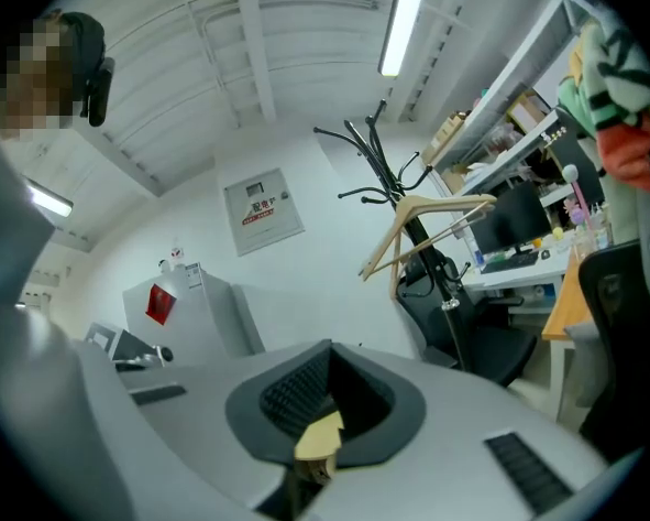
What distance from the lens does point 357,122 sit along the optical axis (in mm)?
1648

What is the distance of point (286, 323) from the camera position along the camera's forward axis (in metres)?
0.987

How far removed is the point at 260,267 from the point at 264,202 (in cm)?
47.1

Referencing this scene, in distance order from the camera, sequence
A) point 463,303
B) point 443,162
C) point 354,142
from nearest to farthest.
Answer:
point 354,142
point 463,303
point 443,162

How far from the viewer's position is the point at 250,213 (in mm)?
1098

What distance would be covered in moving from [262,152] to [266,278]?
3.474 ft

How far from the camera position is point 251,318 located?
38.68 inches

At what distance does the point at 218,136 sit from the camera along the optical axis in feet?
4.093

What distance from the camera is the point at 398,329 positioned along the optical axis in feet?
3.348

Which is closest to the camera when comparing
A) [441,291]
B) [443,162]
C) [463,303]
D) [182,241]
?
[441,291]

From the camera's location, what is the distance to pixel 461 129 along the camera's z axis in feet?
3.035

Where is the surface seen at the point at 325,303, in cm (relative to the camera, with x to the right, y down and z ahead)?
(0.0, 26.9, 102.2)

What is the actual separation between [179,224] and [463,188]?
269.1cm

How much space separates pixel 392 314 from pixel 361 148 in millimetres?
978

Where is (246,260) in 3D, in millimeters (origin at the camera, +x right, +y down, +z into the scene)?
(-517, 3, 1041)

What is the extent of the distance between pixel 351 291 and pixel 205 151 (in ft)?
6.621

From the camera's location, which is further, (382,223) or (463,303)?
(382,223)

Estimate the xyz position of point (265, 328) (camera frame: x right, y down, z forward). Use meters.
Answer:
(-0.370, 0.428, 0.972)

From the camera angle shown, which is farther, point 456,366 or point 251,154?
point 251,154

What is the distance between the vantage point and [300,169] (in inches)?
46.89

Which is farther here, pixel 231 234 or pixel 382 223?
pixel 382 223

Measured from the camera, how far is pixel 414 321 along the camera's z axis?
1036 mm

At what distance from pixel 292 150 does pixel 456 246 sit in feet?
5.924
